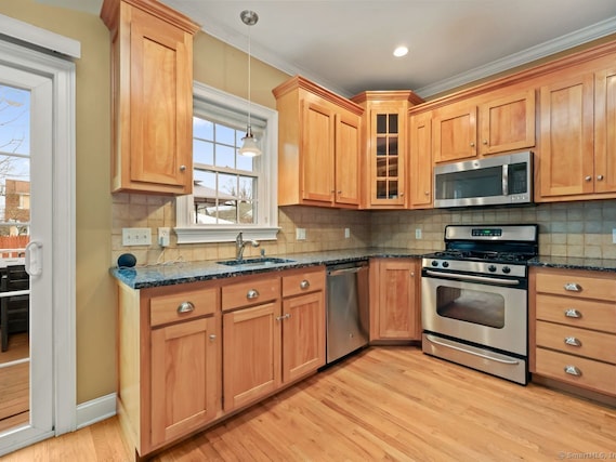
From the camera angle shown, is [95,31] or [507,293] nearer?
[95,31]

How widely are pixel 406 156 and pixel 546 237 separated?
148 centimetres

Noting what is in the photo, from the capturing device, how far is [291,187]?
8.89 feet

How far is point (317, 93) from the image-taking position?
2785 mm

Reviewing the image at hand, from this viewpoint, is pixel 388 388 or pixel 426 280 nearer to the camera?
pixel 388 388

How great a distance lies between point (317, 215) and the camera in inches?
128

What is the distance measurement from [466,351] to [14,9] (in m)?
3.80

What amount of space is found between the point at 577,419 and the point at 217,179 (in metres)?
3.04

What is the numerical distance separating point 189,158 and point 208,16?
3.99 feet

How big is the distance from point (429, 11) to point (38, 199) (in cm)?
290

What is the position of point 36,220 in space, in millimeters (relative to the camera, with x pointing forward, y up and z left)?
(1635, 61, 1527)

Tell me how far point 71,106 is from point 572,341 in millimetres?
3584

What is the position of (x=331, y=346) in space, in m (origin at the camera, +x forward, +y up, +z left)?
(2.50, -0.98, -0.20)

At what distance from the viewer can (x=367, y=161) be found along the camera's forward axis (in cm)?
324

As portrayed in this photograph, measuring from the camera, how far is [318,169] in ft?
9.23

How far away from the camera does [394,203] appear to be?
3229 mm

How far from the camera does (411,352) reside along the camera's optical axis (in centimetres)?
290

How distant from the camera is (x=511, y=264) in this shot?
2332mm

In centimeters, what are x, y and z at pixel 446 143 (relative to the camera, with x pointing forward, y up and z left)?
(297, 87, -138)

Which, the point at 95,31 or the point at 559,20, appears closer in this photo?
the point at 95,31

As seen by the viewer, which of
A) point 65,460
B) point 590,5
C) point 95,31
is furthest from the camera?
point 590,5

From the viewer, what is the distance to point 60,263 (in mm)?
1677

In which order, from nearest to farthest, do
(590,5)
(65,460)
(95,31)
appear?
1. (65,460)
2. (95,31)
3. (590,5)
